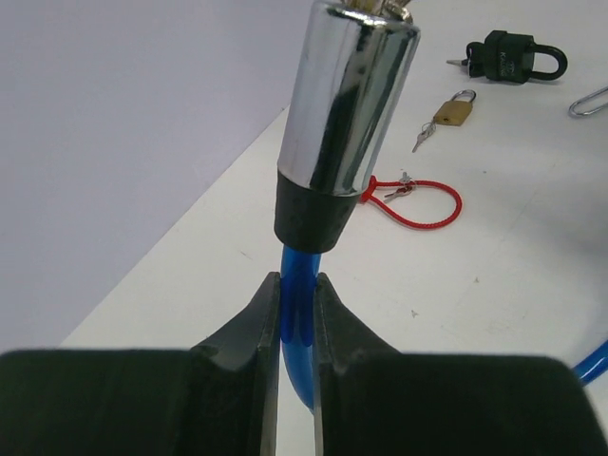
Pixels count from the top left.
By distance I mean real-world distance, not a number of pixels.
**If I drew a straight line from the point at (331,260) to the point at (370,29), how long would it be?**
34.4 centimeters

**If I drew a straight line from the point at (544,427) to the point at (541,318), how long would it be?**
30.0 centimeters

**If I drew a straight line from the point at (138,116) to the point at (189,70), how long would it be?**
10.2 centimeters

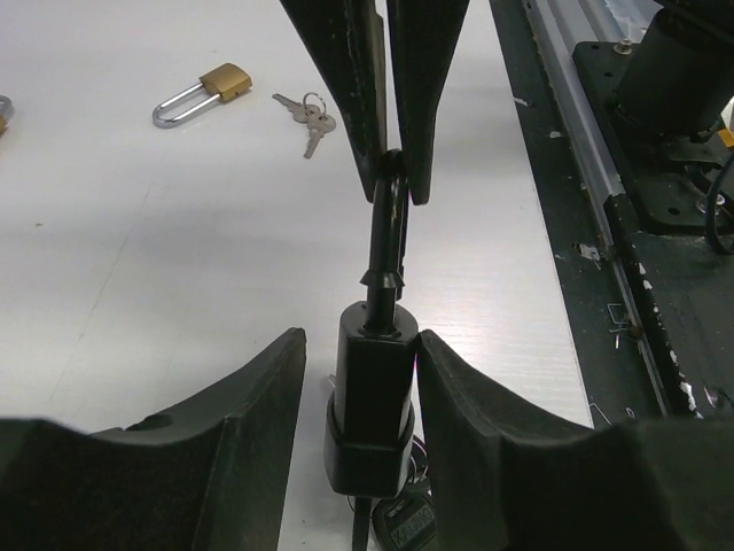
**If I drew a straight line from the point at (695,88) to the point at (345,317), how long would it be?**
26.0 centimeters

**If I drew a straight line from the point at (255,216) to the point at (227,286), how long would it be?**
5.0 centimeters

**If I drew a straight line from the point at (700,170) to the point at (36,133), how long would it be?**
43.3 centimeters

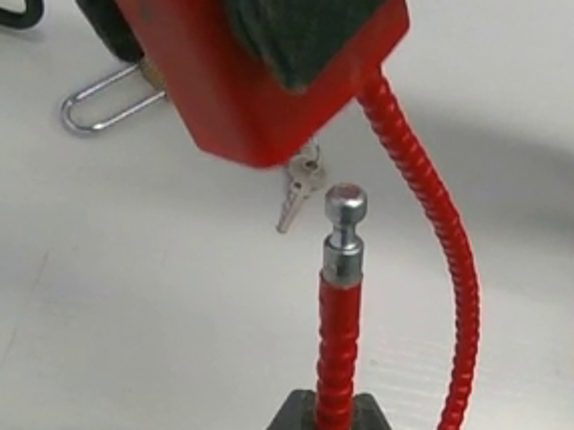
**If I drew a straight line from the point at (400,350) to the point at (173,414), how long would it be?**
9.8 centimeters

**If I drew a straight line from the point at (185,382) to the point at (181,99), how long would it be?**
23.3 centimeters

**If I drew a straight line from the point at (101,416) to the point at (380,356), how long would it be?**
11.6 centimeters

